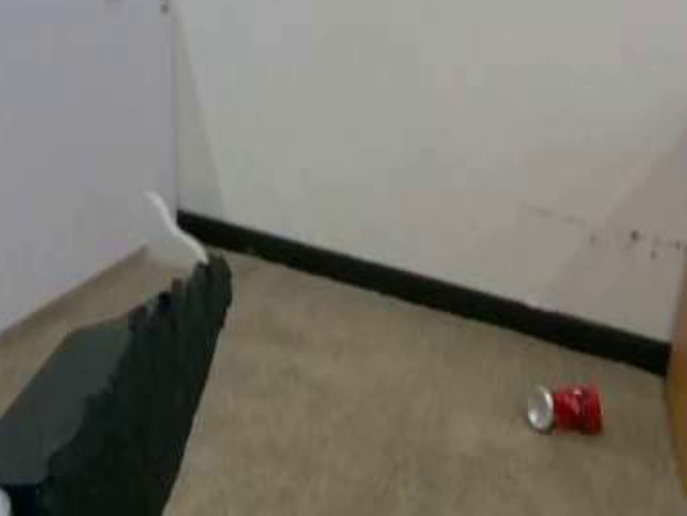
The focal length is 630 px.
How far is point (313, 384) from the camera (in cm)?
102.9
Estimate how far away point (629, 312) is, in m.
1.215
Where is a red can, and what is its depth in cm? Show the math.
Location: (571, 407)
Edges: (527, 409), (600, 409)
Span in pixels = 600 - 527 = 73 px
Real span ≈ 12.0 cm
Depth = focal length × real span / span in pixels = 630 × 12.0 / 73 = 103.6 cm
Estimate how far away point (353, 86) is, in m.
1.236
